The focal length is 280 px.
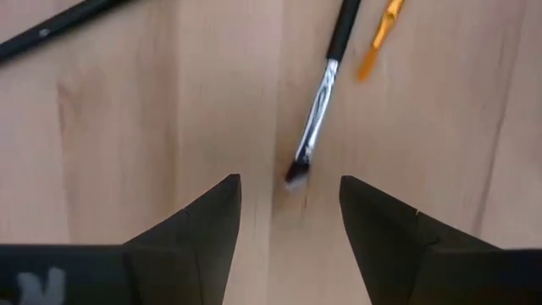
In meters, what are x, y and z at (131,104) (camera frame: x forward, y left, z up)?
(0.116, 0.058, 0.021)

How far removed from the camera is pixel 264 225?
12.4 centimetres

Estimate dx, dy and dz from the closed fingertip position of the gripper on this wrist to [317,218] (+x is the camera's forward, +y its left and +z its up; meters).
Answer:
(0.013, -0.011, -0.010)

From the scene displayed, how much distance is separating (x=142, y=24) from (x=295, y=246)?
115mm

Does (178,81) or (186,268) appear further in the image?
(178,81)

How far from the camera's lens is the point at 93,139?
11.9 centimetres

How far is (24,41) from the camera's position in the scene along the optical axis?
0.11 m

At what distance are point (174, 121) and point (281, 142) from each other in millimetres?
47

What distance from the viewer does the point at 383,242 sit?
0.07m

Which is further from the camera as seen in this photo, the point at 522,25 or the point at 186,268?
the point at 522,25

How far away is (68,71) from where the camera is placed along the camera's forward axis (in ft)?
0.38

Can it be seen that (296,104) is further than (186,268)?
Yes

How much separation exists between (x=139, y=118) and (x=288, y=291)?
0.10 m

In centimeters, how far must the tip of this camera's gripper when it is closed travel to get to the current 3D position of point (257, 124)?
3.5

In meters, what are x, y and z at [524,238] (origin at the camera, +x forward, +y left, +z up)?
(0.121, -0.114, -0.038)

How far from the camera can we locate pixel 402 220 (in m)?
0.07

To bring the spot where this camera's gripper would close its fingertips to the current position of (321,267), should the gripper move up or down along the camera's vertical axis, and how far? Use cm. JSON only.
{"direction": "down", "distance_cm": 3.4}

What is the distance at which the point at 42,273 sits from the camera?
3.5 cm

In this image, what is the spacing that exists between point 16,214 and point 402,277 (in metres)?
0.16

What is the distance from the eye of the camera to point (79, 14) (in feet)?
0.35

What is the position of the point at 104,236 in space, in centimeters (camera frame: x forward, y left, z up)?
(12.7, 7.7, -3.9)

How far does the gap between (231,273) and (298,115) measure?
3.11 inches

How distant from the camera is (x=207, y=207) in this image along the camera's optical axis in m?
0.07

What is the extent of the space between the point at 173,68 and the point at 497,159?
0.466ft

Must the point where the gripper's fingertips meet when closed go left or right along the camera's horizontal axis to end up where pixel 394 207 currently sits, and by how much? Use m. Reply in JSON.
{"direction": "right", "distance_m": 0.025}
